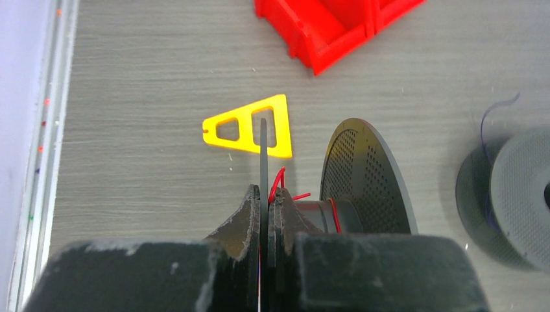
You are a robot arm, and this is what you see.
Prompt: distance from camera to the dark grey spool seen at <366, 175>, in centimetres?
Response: 16.7

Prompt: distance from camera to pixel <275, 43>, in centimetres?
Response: 45.3

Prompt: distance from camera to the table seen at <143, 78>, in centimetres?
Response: 42.8

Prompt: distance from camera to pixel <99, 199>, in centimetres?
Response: 38.7

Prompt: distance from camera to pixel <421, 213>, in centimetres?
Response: 41.1

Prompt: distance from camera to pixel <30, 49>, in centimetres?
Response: 44.5

